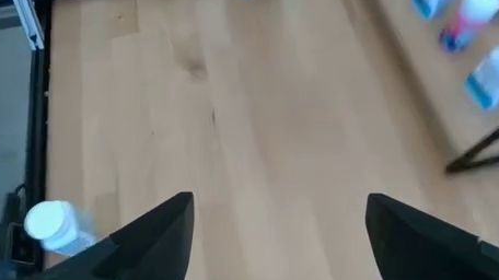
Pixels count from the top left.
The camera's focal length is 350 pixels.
Q1. Where does the white-capped bottle @ [56, 223] sit, left or right, with respect to the gripper?
A1. To bring the tool in line with the white-capped bottle @ [56, 223], nudge it left.

Q2. How far forward must the end effector still travel before its fingertips come level with the white-capped bottle @ [56, 223]? (in centimeters)
A2. Depth-wise, along the approach, the white-capped bottle @ [56, 223] lies in front of the fingers by 21.3 cm.

Q3. Wrist camera view: which way, up or down, to aim the gripper at the white-capped bottle @ [56, 223]?
A3. Judging by the wrist camera, the tool tip reaches alignment with the white-capped bottle @ [56, 223] by moving down.

